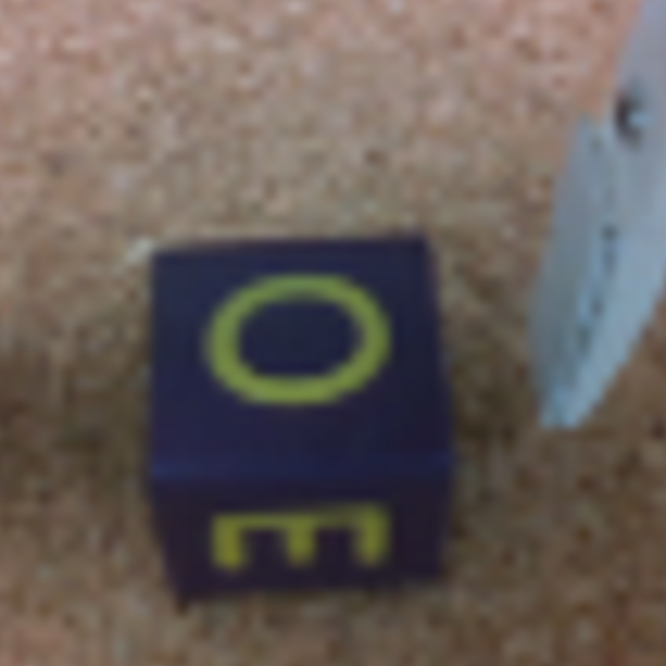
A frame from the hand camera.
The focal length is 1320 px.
1. Let me know the depth of the purple block at (307, 420). (Unit: meters)
approximately 0.146 m
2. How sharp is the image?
The image is quite blurry, with soft edges and little fine detail.
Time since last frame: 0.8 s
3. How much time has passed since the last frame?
0.8 seconds
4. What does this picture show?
A dark purple-blue cube with yellow-green letters sits on a speckled brown surface, with a pale gripper finger at the right edge.
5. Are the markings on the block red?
No, they're yellow-green.
